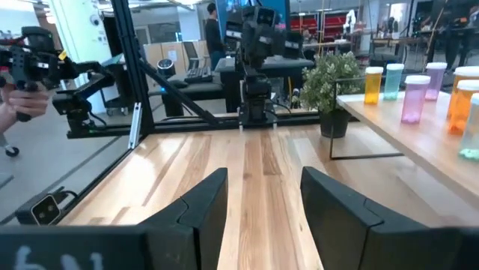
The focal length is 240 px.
**Question:** Project the fingertip-to-bottles near <415, 97> vector onto the approach axis: how long is it?
a. 22 cm
b. 46 cm
**Answer:** a.

